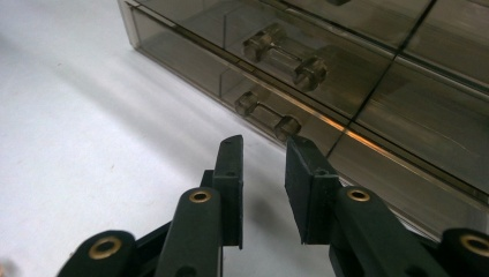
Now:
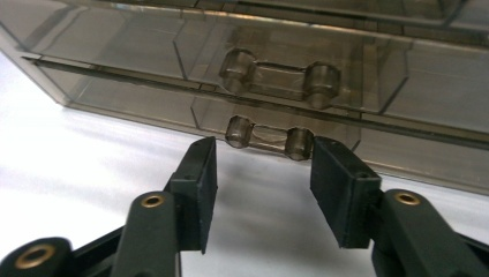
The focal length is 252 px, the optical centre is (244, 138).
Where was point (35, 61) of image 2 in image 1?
[131, 7]
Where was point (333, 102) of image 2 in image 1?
[318, 96]
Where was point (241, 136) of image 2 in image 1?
[247, 106]
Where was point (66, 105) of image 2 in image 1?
[135, 48]
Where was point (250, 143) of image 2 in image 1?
[251, 115]
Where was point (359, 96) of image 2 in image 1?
[337, 98]
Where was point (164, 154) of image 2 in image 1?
[186, 105]
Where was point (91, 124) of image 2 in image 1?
[146, 67]
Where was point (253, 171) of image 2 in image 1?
[245, 142]
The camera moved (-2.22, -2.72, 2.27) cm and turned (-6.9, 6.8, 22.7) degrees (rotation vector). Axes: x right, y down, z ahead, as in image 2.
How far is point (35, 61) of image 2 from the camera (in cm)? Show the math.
Match in image 1: (131, 7)
Lens distortion: small
Without the rotation = (131, 7) rotated by (6.9, -6.8, -22.7) degrees = (29, 24)
Shift in y = 24 - 61 = -37 px
Pixels from centre = 24 - 138 = -114 px
Depth = (focal length * move down - pixels from centre * move ahead) / shift = (252 * (-2.72) - (-114) * 2.27) / (-37) = (-685.44 - (-258.78)) / (-37) = -426.66 / (-37) = 11.5 cm
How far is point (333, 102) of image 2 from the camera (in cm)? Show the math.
Match in image 1: (318, 96)
Lens distortion: small
Without the rotation = (318, 96) rotated by (6.9, -6.8, -22.7) degrees = (261, 46)
Shift in x = 261 - 333 = -72 px
Pixels from centre = 261 - 244 = 17 px
Depth = (focal length * move right - pixels from centre * move ahead) / shift = (252 * (-2.22) - 17 * 2.27) / (-72) = (-559.44 - 38.59) / (-72) = -598.03 / (-72) = 8.3 cm
